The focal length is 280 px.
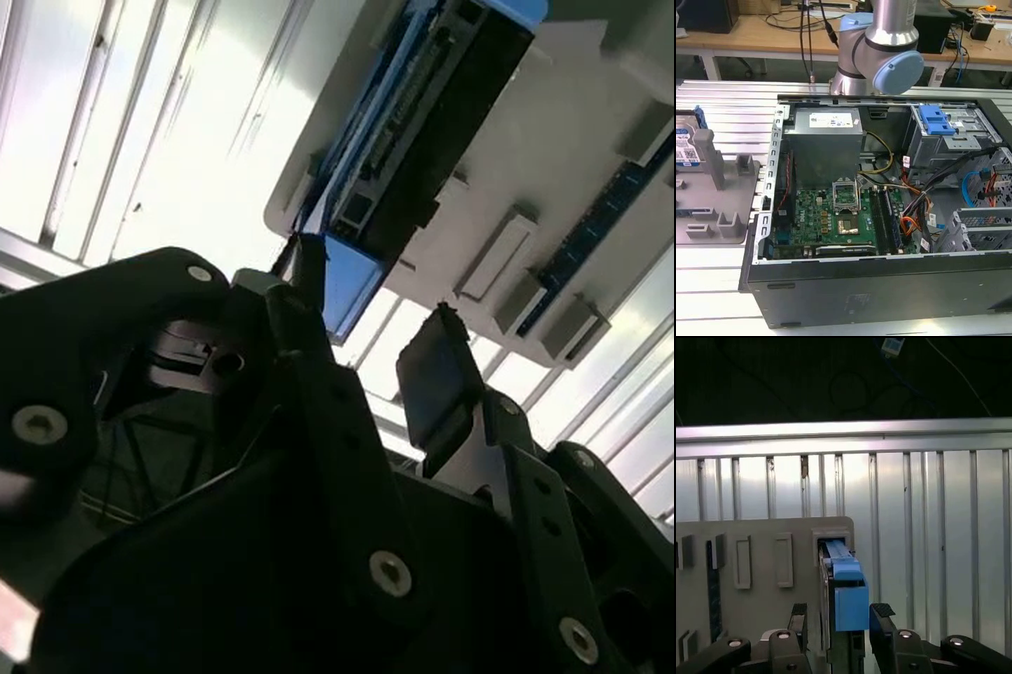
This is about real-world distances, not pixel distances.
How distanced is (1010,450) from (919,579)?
0.184 metres

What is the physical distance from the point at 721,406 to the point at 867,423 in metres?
0.969

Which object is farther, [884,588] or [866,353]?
[866,353]

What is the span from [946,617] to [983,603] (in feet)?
0.152

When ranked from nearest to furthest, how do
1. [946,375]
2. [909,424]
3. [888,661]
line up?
1. [888,661]
2. [909,424]
3. [946,375]

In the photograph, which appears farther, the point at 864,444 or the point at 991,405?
the point at 991,405

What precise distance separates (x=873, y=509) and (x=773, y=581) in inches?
5.53

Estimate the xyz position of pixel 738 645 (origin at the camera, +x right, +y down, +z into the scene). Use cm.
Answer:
(-4.1, 5.5, 10.5)

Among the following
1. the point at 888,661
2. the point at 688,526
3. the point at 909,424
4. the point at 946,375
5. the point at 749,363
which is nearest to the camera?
the point at 888,661

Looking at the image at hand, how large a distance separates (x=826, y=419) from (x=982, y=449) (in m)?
0.867

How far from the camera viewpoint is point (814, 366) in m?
1.104

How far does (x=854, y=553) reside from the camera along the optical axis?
1.052 ft

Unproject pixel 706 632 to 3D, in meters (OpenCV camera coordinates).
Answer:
(-0.155, 0.143, 0.298)

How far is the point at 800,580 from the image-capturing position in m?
0.307

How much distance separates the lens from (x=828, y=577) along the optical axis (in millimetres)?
170

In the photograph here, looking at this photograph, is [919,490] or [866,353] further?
[866,353]

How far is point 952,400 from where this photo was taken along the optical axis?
1170mm

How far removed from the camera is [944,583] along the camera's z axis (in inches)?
13.25

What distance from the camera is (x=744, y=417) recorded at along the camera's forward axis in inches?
42.89

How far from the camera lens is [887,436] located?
32.5cm

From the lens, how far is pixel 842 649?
0.168 metres

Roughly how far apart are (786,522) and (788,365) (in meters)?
0.990

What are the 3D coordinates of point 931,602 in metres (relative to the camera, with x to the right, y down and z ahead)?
(0.103, 0.114, 0.334)
